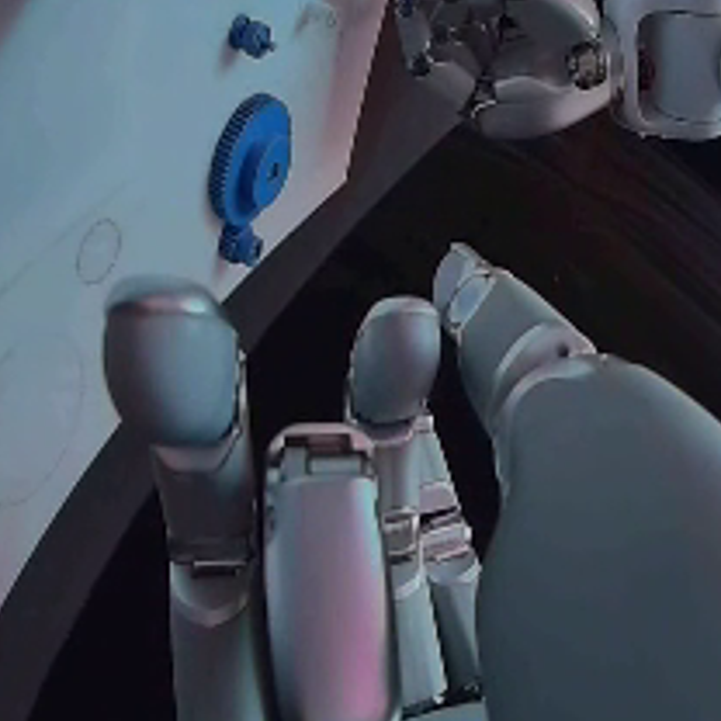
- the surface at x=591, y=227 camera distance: 1450 millimeters
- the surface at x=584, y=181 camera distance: 1643 millimeters
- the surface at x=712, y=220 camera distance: 1898 millimeters
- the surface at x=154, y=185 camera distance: 209 millimeters
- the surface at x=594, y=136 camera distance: 1964 millimeters
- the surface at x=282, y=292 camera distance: 425 millimeters
